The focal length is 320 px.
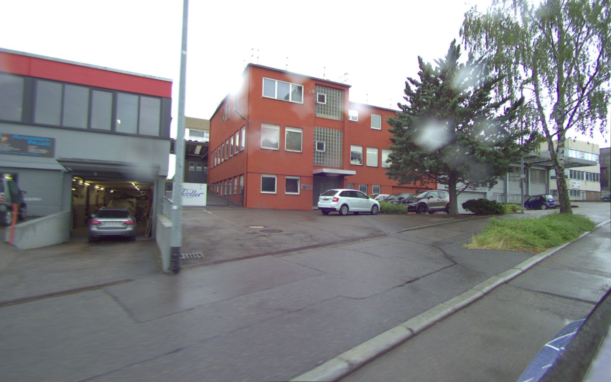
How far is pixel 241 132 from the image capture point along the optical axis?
22.9m

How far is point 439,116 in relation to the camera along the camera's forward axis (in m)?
15.2

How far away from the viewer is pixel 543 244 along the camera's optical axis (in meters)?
7.93

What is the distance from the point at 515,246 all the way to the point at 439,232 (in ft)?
7.50

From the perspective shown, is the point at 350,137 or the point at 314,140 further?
the point at 350,137

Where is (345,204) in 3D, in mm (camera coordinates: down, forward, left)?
(891, 17359, -2406)

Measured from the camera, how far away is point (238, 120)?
76.3 ft

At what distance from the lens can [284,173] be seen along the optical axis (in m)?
21.7

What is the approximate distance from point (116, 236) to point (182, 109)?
12.7 meters

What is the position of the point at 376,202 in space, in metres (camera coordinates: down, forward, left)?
(0.88, 19.18, -4.58)

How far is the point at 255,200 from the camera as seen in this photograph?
20715 millimetres

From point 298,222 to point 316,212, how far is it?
6.41 m

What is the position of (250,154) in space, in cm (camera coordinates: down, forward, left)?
(-207, 2066, 335)

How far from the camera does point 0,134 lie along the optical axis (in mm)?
12660

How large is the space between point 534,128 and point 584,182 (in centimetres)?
5071

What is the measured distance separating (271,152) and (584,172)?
5881cm

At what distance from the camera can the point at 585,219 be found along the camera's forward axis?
1256 cm

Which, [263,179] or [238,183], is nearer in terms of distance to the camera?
[238,183]

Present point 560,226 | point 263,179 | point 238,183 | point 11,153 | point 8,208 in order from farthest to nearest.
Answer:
point 263,179
point 238,183
point 11,153
point 8,208
point 560,226

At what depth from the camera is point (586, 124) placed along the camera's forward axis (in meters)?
13.4

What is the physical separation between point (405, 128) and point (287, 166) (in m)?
8.66

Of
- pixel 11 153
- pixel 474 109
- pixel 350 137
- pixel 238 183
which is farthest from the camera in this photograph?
pixel 350 137

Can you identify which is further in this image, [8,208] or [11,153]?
[11,153]
